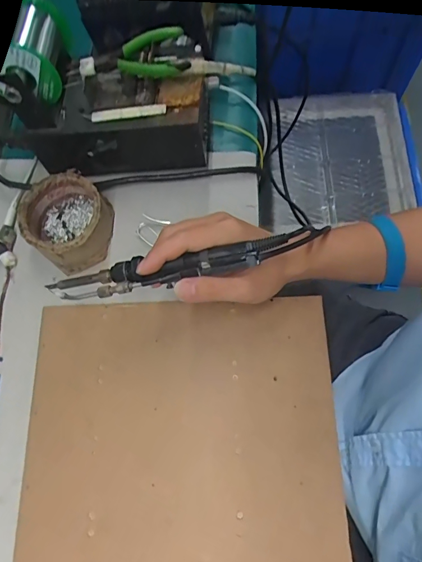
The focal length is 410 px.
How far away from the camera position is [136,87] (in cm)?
40.3

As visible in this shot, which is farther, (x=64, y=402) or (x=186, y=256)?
(x=64, y=402)

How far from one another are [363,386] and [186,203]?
0.321 metres

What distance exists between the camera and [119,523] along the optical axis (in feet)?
1.143

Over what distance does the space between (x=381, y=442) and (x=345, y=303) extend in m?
0.284

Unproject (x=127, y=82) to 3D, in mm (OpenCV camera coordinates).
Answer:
(-82, -197, 402)

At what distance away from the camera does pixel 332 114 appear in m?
1.086

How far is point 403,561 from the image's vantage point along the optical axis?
0.340 meters

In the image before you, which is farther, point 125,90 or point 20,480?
point 125,90

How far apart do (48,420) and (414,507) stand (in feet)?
1.088

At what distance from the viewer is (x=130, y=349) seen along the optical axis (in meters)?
0.395

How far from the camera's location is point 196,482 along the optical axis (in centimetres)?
35.7

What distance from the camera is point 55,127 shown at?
398 mm

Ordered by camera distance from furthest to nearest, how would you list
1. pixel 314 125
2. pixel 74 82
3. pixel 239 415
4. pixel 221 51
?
pixel 314 125
pixel 221 51
pixel 74 82
pixel 239 415

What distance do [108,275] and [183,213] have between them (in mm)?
119

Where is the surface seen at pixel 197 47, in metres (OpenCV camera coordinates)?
(-0.013, -0.237, 0.412)

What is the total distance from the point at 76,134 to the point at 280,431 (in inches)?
13.37

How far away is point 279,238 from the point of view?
333 mm

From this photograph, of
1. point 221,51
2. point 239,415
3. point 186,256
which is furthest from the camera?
point 221,51

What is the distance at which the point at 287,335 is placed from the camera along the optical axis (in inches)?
15.37

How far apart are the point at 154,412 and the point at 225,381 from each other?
72 mm

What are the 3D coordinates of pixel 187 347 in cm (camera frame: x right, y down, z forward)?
(-2.3, 6.4, 38.9)

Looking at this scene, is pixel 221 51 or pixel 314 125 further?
pixel 314 125
